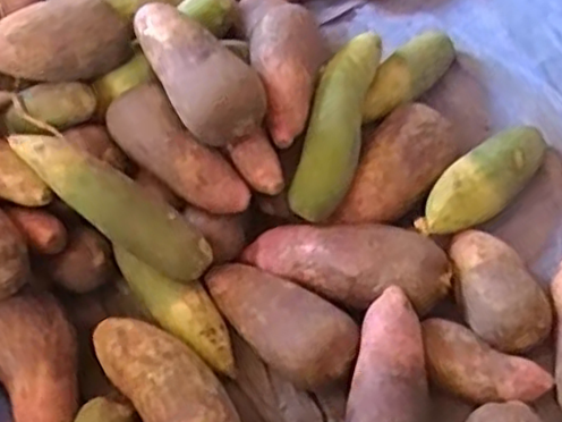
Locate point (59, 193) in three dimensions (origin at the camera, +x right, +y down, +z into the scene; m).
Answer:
(-0.200, -0.016, 0.707)

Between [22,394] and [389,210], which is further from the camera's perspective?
[389,210]

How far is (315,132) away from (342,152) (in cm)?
3.4

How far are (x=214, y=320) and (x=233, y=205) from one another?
0.361 ft

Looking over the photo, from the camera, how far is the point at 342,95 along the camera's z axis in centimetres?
75.6

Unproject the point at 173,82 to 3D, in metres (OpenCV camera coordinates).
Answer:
(-0.098, -0.118, 0.711)

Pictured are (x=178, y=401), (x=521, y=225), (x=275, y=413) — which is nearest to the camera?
(x=178, y=401)

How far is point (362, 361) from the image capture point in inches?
26.00

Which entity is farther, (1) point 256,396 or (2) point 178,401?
(1) point 256,396

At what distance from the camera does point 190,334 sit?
0.723m

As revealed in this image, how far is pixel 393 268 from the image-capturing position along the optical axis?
0.708m

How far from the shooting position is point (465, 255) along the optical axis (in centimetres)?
72.0

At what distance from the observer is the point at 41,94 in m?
0.772

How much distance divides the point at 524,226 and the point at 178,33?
399mm

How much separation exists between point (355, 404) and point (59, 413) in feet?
0.879

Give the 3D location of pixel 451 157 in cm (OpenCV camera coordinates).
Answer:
(17.5, -5.5, 78.6)

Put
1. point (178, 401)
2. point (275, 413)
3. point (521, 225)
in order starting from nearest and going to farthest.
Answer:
point (178, 401) → point (275, 413) → point (521, 225)

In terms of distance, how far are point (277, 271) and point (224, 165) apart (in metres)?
0.114

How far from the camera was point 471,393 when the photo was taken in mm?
662

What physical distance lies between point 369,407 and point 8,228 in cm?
34.7

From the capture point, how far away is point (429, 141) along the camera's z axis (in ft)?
2.539

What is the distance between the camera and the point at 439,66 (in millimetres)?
875
